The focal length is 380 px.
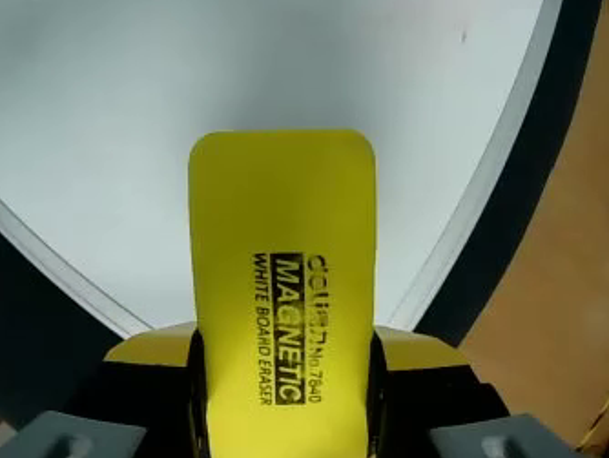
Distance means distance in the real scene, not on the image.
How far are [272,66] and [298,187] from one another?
14.7 centimetres

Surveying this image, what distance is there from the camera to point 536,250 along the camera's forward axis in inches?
42.99

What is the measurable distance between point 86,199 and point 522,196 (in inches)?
11.20

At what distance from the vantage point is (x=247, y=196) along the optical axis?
90mm

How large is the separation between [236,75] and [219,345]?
0.550 feet

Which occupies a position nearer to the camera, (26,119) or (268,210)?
(268,210)

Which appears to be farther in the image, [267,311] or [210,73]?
[210,73]

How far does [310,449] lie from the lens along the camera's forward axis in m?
0.096

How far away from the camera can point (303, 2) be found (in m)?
0.208

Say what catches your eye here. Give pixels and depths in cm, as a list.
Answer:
- yellow eraser [281,301]: 9.1 cm

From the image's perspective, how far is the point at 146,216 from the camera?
8.28 inches

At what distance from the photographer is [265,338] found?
3.59 inches

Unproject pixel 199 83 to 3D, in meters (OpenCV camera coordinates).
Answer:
(-0.061, -0.084, 0.207)

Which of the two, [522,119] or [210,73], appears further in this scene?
[522,119]

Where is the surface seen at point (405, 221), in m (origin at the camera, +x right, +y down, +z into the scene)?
(0.060, -0.003, 0.225)

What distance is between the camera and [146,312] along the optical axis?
0.702 feet

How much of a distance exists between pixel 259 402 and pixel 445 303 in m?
0.176

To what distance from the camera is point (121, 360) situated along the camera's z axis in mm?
82
